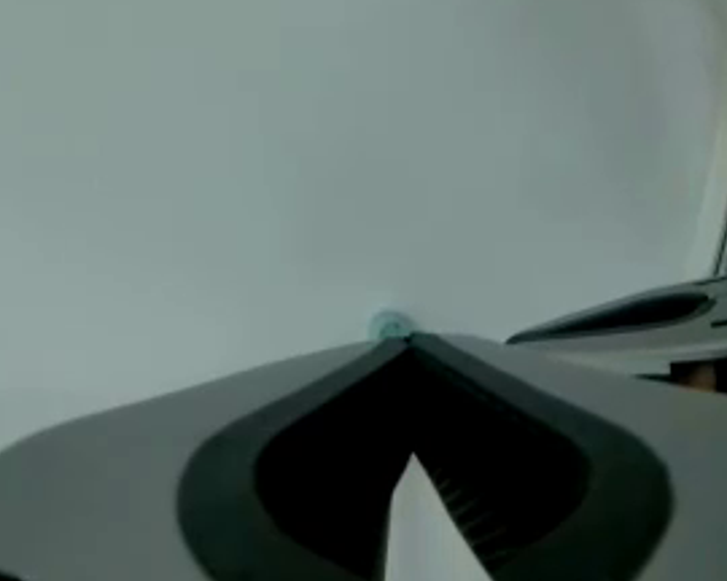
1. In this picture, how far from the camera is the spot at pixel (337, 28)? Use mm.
About 157 millimeters from the camera.
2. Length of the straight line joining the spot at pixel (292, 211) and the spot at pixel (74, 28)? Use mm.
My estimate is 119 millimeters.
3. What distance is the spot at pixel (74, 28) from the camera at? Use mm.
113 millimeters from the camera.
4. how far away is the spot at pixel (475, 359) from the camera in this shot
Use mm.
Approximately 99 millimeters.
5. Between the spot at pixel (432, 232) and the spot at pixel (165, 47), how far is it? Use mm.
roughly 168 millimeters
